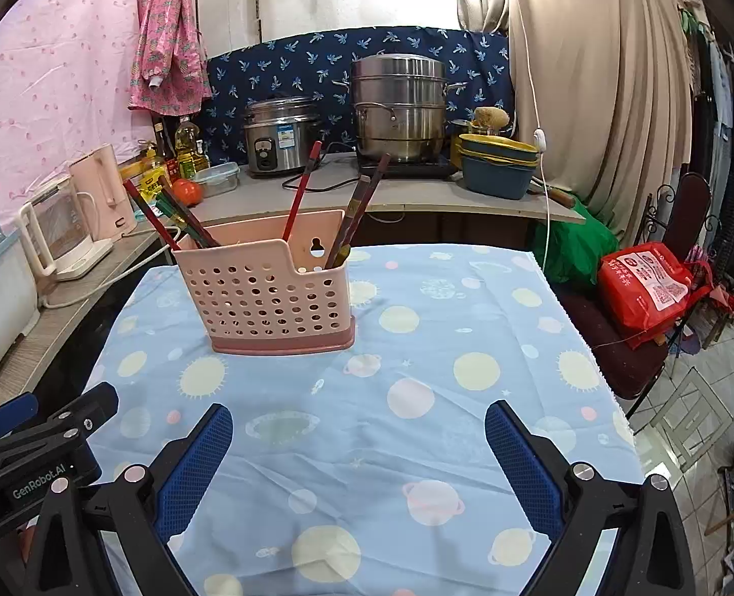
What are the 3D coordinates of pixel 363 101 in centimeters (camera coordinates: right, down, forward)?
(-0.6, -54.2, 74.3)

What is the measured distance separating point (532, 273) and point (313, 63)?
1.045m

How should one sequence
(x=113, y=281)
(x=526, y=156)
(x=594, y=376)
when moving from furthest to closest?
1. (x=526, y=156)
2. (x=113, y=281)
3. (x=594, y=376)

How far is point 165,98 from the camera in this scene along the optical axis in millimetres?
844

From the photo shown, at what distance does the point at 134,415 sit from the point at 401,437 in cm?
30.9

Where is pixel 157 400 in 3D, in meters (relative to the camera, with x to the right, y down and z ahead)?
(-0.250, 0.118, 0.299)

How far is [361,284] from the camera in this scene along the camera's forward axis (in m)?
0.467

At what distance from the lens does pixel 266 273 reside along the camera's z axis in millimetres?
297

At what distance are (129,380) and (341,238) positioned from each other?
1.109 ft

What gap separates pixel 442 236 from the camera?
851 mm

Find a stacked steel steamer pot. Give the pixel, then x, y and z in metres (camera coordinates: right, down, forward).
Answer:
(401, 112), at (0.092, -0.493, 0.722)

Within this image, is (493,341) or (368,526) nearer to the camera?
(368,526)

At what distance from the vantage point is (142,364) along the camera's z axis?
0.346m

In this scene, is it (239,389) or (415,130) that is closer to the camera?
(239,389)

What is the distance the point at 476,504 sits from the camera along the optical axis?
0.205 m

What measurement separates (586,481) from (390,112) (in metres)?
0.858

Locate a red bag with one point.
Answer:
(656,288)

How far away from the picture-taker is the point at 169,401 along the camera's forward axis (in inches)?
11.75

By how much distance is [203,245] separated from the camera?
27.8 centimetres

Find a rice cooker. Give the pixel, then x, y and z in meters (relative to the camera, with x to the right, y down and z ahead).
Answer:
[282, 131], at (-0.251, -0.509, 0.831)
